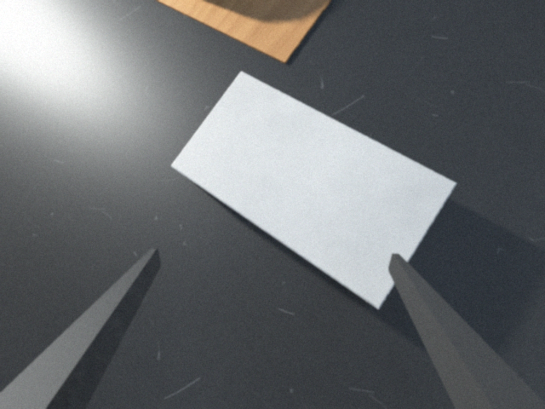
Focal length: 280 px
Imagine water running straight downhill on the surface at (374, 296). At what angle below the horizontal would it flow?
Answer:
0°
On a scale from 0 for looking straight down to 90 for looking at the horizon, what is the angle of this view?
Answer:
16°
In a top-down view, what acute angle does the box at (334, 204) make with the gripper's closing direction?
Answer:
34°
